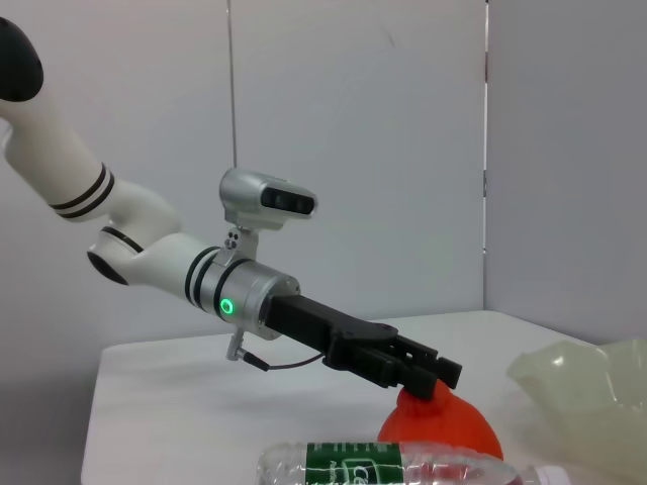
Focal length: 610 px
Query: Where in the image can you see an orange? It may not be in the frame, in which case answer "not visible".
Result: (445, 429)
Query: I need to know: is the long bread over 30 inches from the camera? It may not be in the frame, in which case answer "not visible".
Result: not visible
